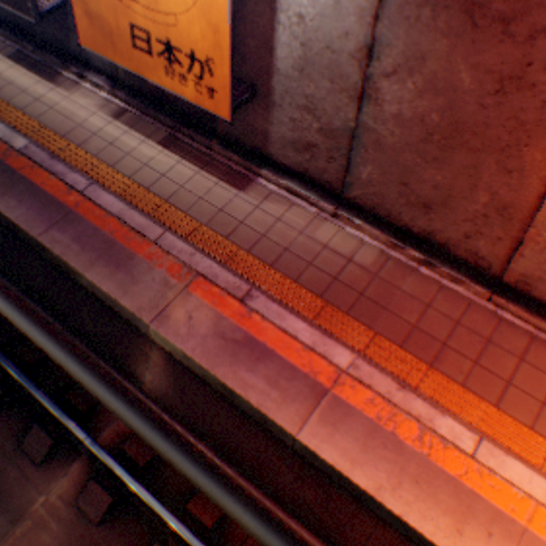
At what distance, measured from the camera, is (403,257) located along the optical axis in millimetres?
7916

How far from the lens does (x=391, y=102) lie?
6.52 metres

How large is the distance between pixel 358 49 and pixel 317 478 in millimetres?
4443

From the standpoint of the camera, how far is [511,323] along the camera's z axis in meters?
7.49

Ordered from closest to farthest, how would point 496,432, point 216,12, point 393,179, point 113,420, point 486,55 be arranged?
point 486,55
point 216,12
point 496,432
point 393,179
point 113,420

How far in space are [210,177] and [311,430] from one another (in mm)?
3621

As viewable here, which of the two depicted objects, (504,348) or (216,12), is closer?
(216,12)

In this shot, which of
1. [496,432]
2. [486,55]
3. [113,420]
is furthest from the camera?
[113,420]

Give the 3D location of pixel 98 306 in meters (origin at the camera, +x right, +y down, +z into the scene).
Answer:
(-2.28, 0.39, 7.90)

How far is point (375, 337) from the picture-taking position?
726cm

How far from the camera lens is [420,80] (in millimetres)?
6137

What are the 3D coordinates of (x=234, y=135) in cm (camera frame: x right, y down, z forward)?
(-57, -195, 846)

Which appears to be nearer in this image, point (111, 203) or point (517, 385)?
point (517, 385)

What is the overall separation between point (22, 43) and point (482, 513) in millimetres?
9423

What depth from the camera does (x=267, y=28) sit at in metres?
6.76

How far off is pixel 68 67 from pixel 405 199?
5864 mm

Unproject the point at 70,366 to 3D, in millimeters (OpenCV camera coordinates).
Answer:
(-331, 145, 1002)

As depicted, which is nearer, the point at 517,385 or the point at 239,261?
the point at 517,385

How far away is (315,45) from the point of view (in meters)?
6.54

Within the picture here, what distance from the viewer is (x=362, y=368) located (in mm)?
7050

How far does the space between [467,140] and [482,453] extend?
302cm

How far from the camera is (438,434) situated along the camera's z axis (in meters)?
6.74

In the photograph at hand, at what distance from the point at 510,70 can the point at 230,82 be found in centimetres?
281
